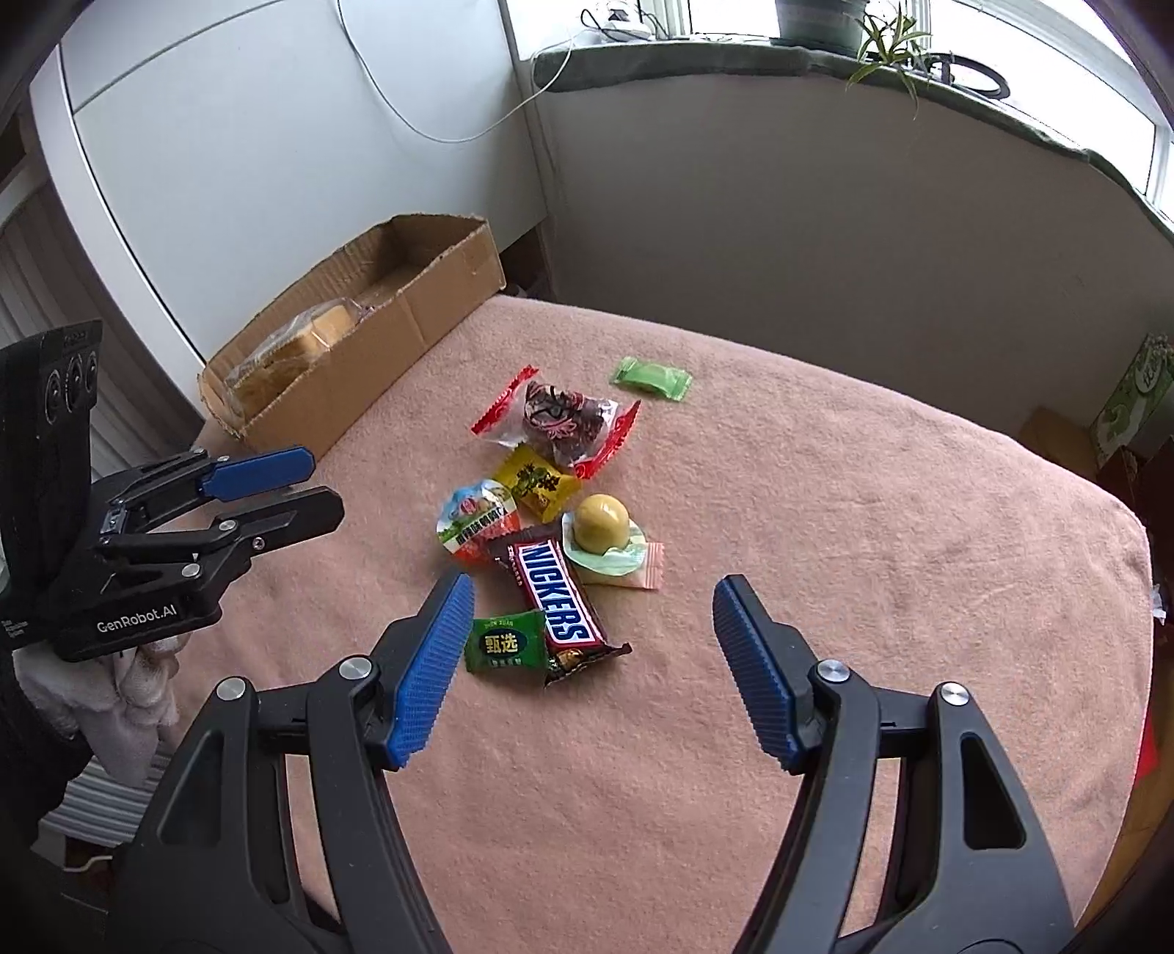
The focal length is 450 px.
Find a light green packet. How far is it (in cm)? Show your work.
Location: (654, 379)
Opposite edges: (615, 370), (689, 388)
Span in the image = √((689 − 615)² + (388 − 370)²) = 76 px
Physical span ≈ 4.9 cm
Depth = focal length × physical span / span in the image = 450 × 4.9 / 76 = 29.0 cm
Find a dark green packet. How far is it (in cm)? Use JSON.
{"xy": [507, 644], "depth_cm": 17.9}
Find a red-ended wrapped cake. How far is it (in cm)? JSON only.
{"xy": [562, 419], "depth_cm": 23.4}
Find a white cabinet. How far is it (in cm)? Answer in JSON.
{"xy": [257, 169], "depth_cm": 30.0}
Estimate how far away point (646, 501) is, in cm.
22.8
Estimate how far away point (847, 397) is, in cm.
24.7
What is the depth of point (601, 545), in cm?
20.0
